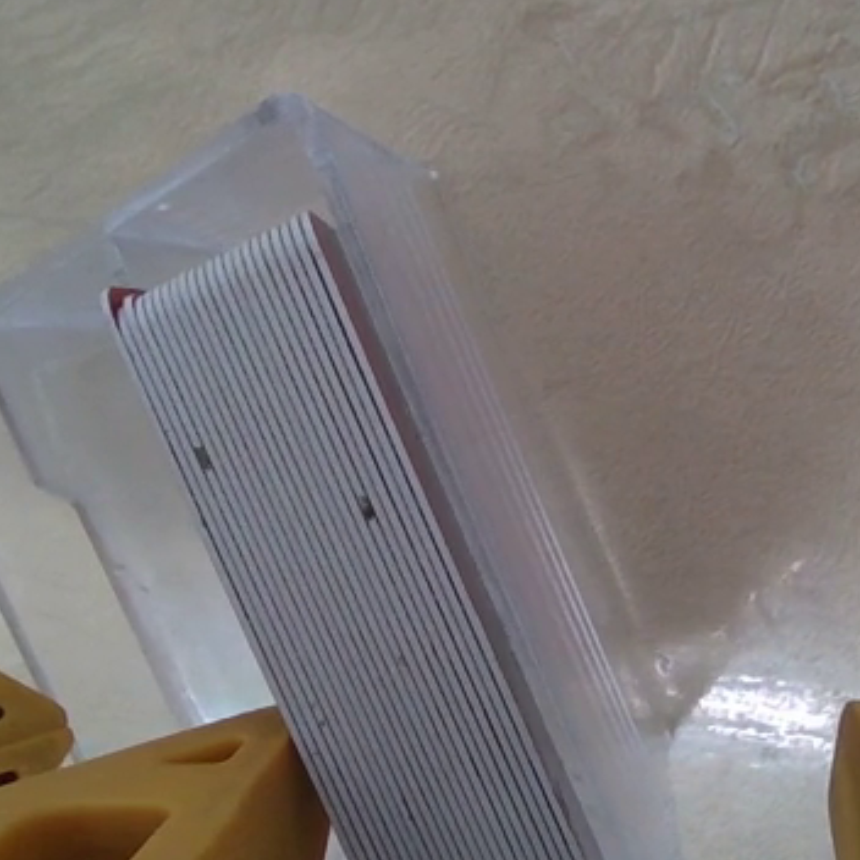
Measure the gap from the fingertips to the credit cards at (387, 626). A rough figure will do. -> 1 inch
